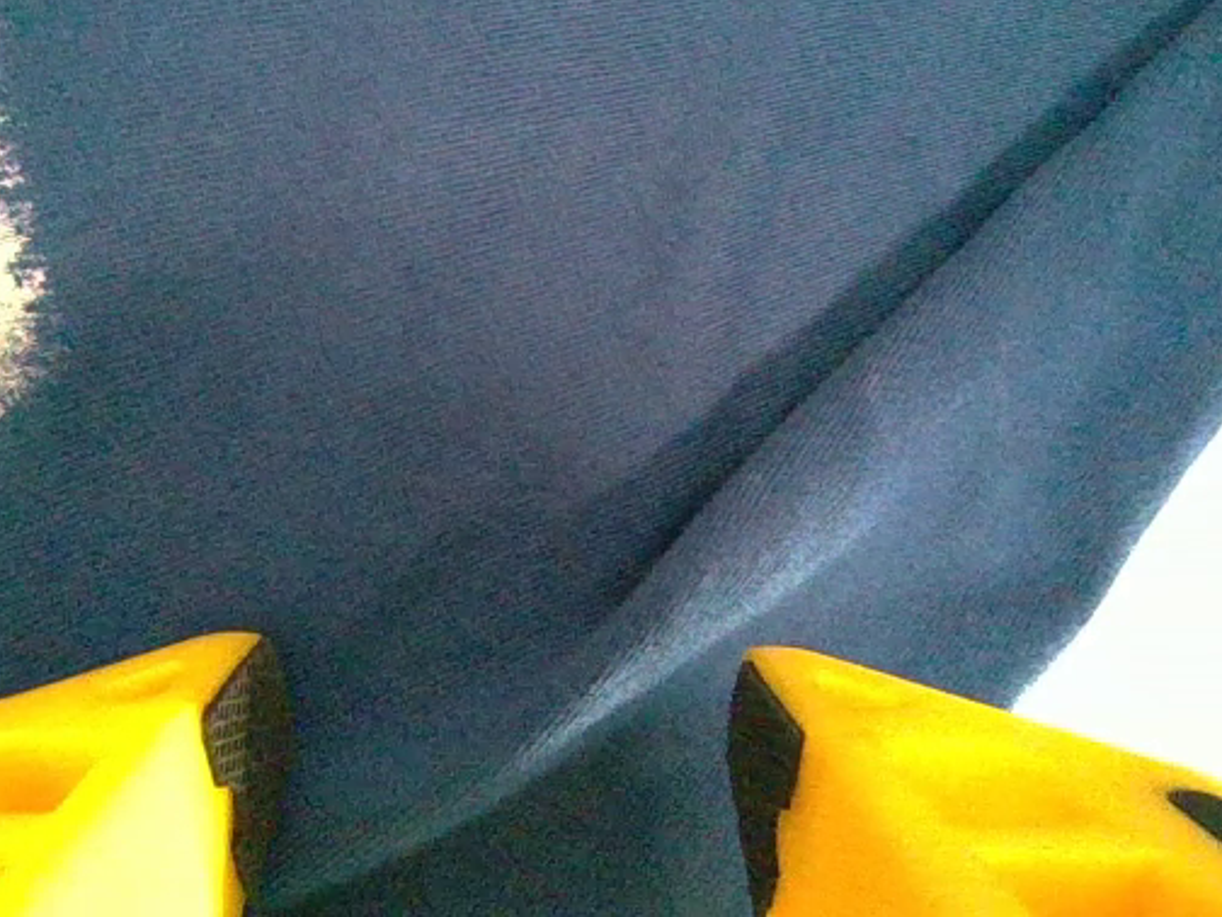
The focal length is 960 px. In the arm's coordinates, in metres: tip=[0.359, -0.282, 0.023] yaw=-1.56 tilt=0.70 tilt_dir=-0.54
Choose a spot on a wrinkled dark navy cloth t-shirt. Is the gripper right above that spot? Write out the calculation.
Wrinkled dark navy cloth t-shirt: pixel (646, 214)
Going straight down, the gripper lands at: (442, 659)
Error right in the image: about 0.022 m
Error up in the image: about 0.052 m
Image right, in the arm's axes = (cos(yaw), sin(yaw)) = (cos(-1.56), sin(-1.56)) = (0.011, -1.000)
Image up, in the arm's axes = (-sin(yaw), cos(yaw)) = (1.000, 0.011)
Move = error right * image right + error up * image up = 0.022 * (0.011, -1.000) + 0.052 * (1.000, 0.011) = (0.052, -0.021) m
Goal = tip + move = (0.359, -0.282) + (0.052, -0.021) = (0.411, -0.303) m
Distance to move = sqrt(0.052^2 + (-0.021)^2) = 0.056 m
Lined up (within 0.02 m)? 0.056 >= 0.02, so no
